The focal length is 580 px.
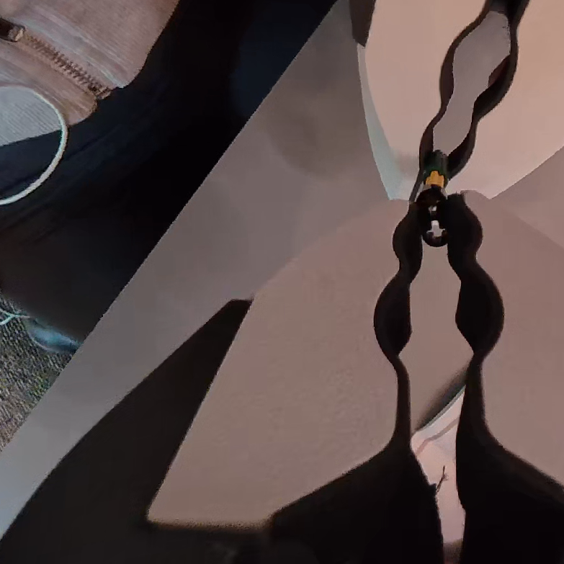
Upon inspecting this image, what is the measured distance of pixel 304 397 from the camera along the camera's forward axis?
0.08 meters

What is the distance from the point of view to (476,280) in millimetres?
94

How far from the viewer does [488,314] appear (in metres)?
0.09

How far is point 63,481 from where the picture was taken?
0.08 m

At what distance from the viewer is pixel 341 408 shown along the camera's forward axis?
0.08m

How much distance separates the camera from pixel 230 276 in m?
0.26

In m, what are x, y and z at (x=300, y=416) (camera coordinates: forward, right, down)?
(0.078, 0.004, 0.017)

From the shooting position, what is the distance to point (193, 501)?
0.07 m

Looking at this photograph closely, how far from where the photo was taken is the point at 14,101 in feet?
0.93

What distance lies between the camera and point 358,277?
0.10 metres
